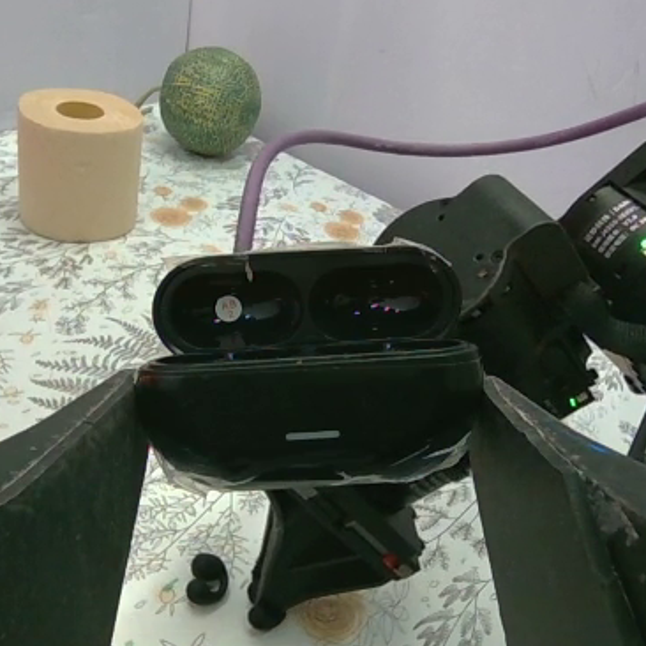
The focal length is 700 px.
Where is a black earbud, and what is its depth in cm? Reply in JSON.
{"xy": [207, 590], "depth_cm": 37.0}
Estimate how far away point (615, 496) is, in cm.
8.2
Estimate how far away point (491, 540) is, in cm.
12.9
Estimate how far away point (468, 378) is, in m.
0.129
